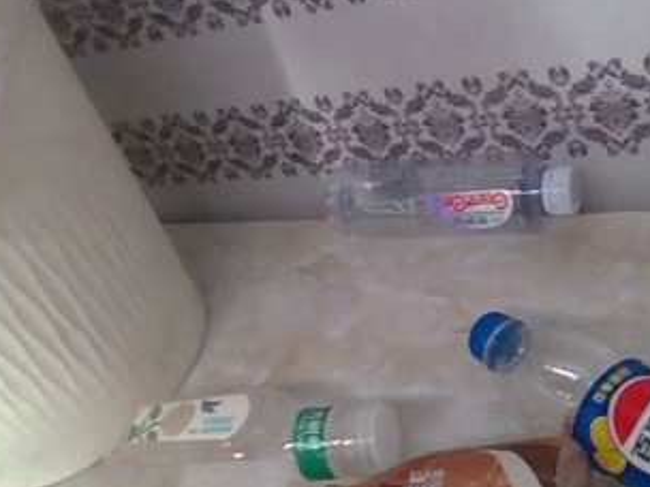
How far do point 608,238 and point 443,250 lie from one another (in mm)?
117

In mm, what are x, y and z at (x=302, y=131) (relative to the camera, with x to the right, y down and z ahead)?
(-16, -86, 656)

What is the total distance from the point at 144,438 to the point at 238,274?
0.727 ft

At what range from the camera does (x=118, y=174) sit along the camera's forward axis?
1.852ft

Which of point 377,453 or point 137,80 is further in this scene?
point 137,80

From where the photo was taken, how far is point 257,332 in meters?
0.612

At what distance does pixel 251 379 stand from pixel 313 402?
60mm

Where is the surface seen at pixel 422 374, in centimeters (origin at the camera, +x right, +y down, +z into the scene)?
(6.0, 8.1, 51.3)

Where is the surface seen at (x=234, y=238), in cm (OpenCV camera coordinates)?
(-7.6, -0.4, 72.7)

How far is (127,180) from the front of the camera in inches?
22.85

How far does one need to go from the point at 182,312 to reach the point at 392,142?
0.197 m

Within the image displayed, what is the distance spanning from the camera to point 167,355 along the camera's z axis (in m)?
0.587

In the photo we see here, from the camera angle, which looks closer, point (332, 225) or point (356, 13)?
point (356, 13)

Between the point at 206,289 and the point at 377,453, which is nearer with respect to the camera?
the point at 377,453

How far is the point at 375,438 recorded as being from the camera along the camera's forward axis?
0.432 metres

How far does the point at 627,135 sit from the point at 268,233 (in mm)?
307

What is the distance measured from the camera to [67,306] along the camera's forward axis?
516mm

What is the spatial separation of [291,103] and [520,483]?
1.223ft

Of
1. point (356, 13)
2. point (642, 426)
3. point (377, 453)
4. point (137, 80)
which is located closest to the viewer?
point (642, 426)

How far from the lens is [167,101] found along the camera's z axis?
0.697 meters

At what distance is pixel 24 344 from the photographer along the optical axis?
1.665 ft

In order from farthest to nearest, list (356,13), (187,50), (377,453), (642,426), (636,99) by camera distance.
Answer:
(187,50) → (356,13) → (636,99) → (377,453) → (642,426)

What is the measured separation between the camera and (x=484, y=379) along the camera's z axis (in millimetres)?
489
